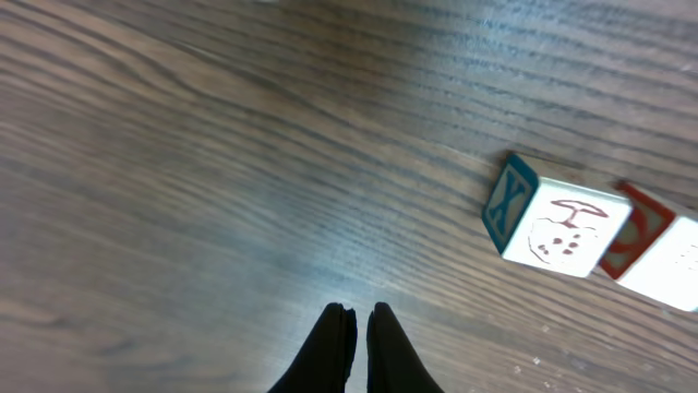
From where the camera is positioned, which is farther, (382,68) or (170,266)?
(170,266)

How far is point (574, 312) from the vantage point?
0.17 meters

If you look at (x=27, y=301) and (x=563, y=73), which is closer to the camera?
(x=563, y=73)

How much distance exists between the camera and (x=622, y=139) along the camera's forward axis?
130 mm

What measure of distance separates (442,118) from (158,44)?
0.11 m

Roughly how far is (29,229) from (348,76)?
16.9cm

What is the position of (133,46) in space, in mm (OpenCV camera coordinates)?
(-79, -55, 128)

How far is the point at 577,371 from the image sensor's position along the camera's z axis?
0.18 metres

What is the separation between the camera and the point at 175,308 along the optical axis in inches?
7.23

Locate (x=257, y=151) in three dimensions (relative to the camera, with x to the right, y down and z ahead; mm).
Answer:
(-37, -19, 143)

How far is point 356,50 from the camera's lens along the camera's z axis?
12.4cm

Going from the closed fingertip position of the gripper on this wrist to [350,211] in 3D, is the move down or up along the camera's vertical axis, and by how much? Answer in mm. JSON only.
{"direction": "up", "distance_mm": 28}

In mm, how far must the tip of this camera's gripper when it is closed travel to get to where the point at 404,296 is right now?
80

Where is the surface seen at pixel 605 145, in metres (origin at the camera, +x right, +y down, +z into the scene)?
(0.096, -0.020, 0.132)

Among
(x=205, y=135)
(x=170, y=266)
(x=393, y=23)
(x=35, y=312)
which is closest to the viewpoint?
(x=393, y=23)

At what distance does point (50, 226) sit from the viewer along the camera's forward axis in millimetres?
166

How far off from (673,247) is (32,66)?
0.779 feet

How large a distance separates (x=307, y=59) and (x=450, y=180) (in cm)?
7.2

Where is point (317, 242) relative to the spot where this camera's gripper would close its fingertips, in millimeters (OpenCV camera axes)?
(-13, -13, 64)

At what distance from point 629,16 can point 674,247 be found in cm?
7.6

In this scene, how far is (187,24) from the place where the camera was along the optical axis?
124 mm

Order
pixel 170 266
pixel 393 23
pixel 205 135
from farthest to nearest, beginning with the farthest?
1. pixel 170 266
2. pixel 205 135
3. pixel 393 23

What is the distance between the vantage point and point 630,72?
0.395 ft

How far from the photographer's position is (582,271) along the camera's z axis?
0.399ft

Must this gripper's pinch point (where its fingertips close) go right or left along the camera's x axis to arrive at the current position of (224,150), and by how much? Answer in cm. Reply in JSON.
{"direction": "left", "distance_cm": 5.0}

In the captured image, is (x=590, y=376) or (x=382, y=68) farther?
(x=590, y=376)

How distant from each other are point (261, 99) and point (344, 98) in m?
0.03
